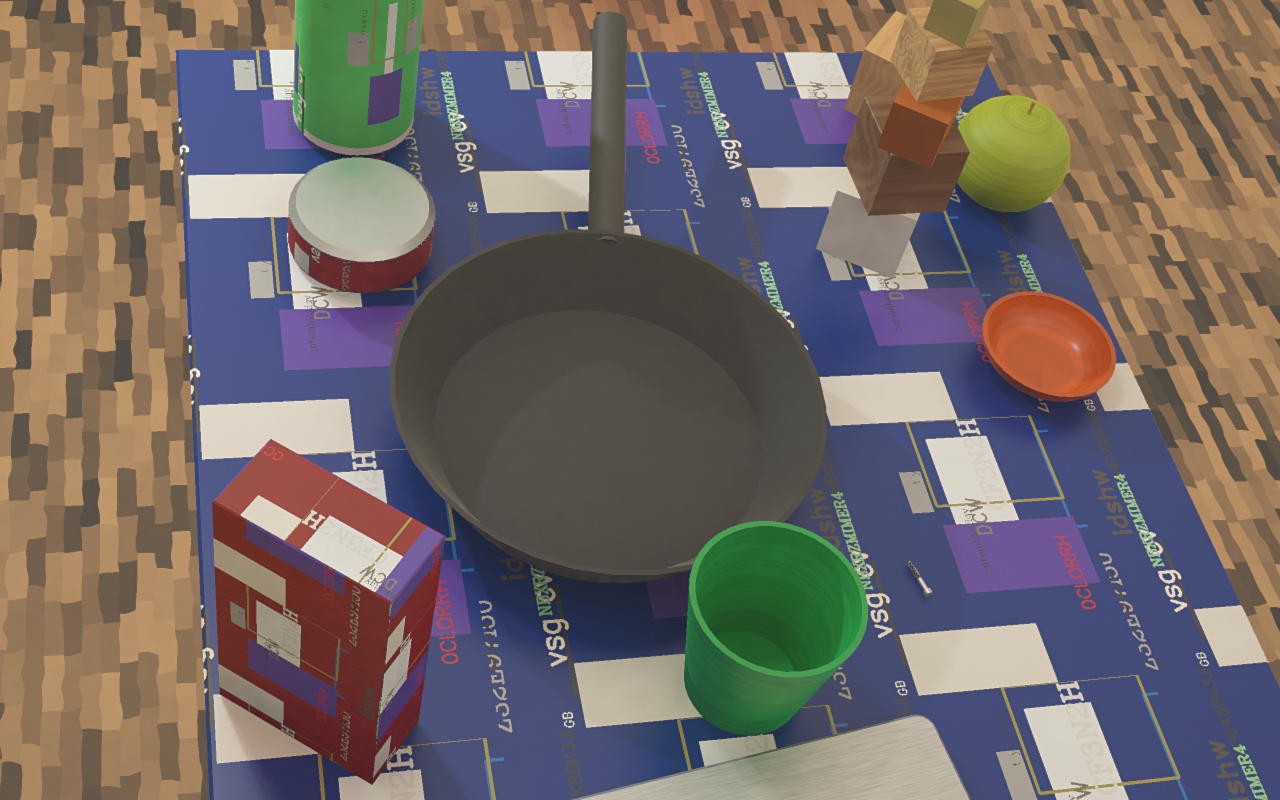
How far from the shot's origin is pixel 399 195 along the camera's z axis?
3.297ft

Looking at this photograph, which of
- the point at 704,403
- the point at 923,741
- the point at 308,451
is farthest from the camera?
the point at 704,403

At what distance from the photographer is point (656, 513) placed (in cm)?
93.1

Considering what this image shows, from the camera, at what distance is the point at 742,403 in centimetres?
99.0

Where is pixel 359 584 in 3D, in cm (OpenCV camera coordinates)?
(-11.3, 7.4, 68.7)

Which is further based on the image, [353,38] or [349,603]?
[353,38]

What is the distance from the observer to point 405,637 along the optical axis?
2.394ft

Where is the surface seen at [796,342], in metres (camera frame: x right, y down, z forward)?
(0.089, -0.033, 0.972)

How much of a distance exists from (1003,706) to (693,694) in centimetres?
16.9

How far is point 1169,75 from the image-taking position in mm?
2612

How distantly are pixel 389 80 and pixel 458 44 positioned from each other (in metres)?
1.39

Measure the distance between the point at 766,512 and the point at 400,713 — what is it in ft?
0.77

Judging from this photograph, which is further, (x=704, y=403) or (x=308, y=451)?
(x=704, y=403)

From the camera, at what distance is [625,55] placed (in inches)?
42.24

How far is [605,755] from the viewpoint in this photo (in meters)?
0.84

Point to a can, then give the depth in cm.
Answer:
(361, 225), 98.5 cm

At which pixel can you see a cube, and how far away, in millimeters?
[896, 174], 1012 millimeters

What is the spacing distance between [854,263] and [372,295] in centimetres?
30.6

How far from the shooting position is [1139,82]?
2588mm
